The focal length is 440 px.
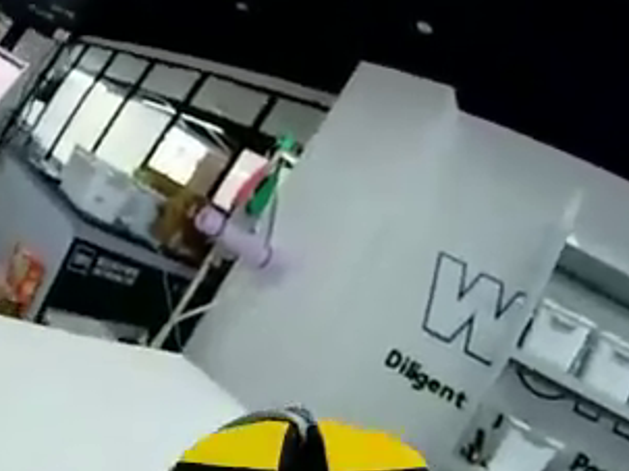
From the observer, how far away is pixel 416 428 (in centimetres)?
231.4

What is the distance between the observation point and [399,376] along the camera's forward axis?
8.037ft

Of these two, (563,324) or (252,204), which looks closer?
(563,324)

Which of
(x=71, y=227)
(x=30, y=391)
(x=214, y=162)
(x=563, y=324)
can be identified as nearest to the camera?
(x=30, y=391)

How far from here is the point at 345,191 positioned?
281.3cm

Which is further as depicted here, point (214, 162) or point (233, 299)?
point (214, 162)

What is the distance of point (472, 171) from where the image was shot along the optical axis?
8.777 feet

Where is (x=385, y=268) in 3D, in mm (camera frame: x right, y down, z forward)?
(432, 204, 2668)

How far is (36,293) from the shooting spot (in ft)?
6.241

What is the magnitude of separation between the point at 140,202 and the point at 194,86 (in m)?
2.655

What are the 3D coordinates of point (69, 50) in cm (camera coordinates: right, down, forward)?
(-392.9, -297.5, 584.6)

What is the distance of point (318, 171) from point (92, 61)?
197.01 inches

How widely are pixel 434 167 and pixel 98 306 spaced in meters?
2.194

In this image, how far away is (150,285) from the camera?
98.83 inches

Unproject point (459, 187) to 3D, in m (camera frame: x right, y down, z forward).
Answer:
(0.920, -0.296, 2.667)

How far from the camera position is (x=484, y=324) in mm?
2372

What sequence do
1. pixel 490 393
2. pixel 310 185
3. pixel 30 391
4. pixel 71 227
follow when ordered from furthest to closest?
1. pixel 310 185
2. pixel 490 393
3. pixel 71 227
4. pixel 30 391

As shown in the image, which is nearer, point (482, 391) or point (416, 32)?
point (482, 391)

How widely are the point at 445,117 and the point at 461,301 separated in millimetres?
1194

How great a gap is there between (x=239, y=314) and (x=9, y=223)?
158.8cm

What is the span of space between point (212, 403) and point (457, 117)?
2.569 metres

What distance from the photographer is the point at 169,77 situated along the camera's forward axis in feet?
16.160

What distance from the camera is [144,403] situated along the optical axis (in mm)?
673
